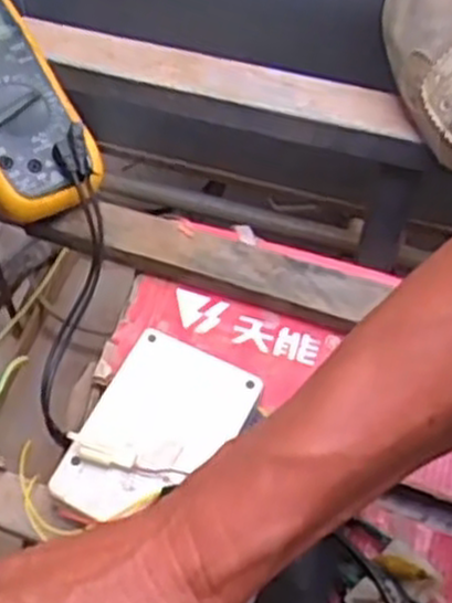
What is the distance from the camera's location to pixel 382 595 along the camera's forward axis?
0.440 m

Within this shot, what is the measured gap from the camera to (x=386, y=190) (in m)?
0.644

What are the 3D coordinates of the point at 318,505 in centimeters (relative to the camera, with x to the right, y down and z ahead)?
(3.4, 7.5, 33.5)

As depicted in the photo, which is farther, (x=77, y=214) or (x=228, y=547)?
(x=77, y=214)

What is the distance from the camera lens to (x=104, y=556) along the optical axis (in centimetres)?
34.8

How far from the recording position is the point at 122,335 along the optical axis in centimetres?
54.9

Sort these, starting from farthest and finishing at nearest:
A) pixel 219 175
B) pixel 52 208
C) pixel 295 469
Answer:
pixel 219 175 → pixel 52 208 → pixel 295 469

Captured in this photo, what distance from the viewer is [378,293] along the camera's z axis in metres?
0.556

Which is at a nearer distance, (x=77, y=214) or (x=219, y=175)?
(x=77, y=214)

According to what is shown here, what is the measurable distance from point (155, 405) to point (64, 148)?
0.175 metres

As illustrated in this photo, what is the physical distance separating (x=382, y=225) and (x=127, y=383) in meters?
0.281

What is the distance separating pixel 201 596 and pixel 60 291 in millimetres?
452

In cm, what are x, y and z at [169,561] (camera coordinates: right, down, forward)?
(-2.3, 9.9, 34.1)

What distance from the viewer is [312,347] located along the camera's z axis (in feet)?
1.810

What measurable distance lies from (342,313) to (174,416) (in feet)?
0.427

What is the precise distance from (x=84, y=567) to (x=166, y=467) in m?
0.127

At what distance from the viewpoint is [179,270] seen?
564 millimetres

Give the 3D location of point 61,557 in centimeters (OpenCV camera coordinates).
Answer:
(-6.8, 10.3, 35.6)

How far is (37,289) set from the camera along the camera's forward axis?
2.428ft

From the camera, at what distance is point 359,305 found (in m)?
0.549

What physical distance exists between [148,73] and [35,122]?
9.7 cm

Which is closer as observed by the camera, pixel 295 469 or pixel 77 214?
pixel 295 469

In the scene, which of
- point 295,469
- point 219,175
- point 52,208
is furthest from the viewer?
point 219,175
